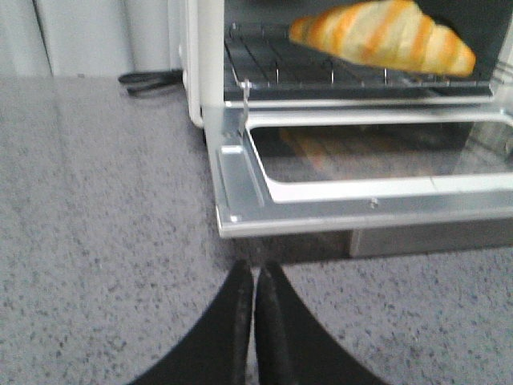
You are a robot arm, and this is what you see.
How far must I push the gripper forward so the fingertips line up with the bread? In centimeters, please. Number only.
Answer: 20.9
If you want to line up with the bread, is it a left or a right move?
Answer: right
Which direction along the image's vertical axis must the gripper shift to point at the bread?
Answer: up
